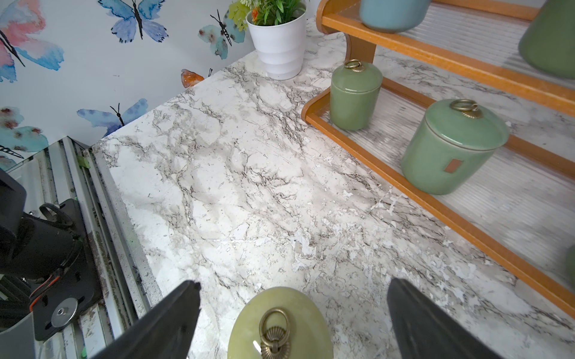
<question>Is the arm lined up on the yellow-green canister @ x=279, y=326, give or take 30 mm? Write 1 for yes and 0 for no.</question>
<answer>0</answer>
<question>Give the along-axis distance from the fingertip plane to the yellow-green canister @ x=279, y=326. (in millimeters)</question>
<answer>24 mm.</answer>
